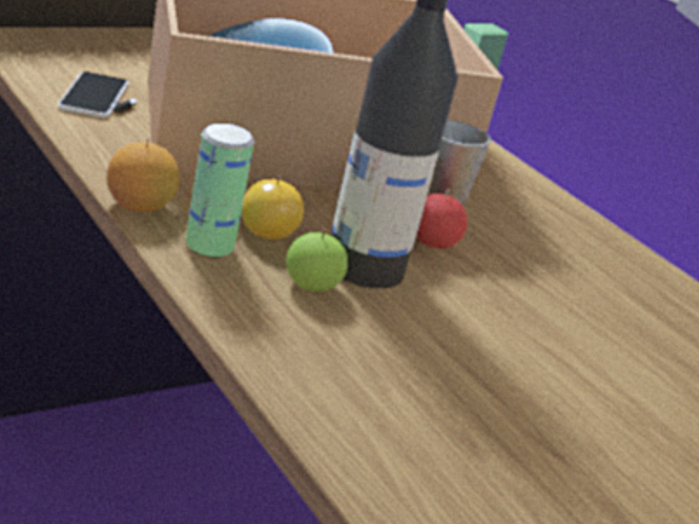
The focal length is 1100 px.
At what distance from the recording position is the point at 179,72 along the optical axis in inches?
49.71

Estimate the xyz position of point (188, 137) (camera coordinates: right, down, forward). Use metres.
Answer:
(-0.192, -0.148, 1.306)

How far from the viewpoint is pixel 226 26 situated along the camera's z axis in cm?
154.6

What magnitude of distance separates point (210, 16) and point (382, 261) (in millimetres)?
555

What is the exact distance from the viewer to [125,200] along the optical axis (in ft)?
3.880

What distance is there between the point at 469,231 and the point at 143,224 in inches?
15.80

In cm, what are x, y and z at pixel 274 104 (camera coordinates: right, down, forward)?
(-8.9, -18.6, 130.5)

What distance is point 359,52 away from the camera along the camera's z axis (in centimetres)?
160.4

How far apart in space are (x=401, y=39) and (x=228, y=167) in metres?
0.213

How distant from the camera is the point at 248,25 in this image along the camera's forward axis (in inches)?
59.71

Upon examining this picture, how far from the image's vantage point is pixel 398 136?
109.4 centimetres

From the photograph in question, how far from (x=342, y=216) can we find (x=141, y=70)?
0.576m

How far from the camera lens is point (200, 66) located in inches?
49.77

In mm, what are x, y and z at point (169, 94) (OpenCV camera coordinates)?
(-210, -195, 1274)

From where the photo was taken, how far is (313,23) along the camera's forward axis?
1.568 meters

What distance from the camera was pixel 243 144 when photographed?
1.105m

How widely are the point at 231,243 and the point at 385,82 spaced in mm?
238
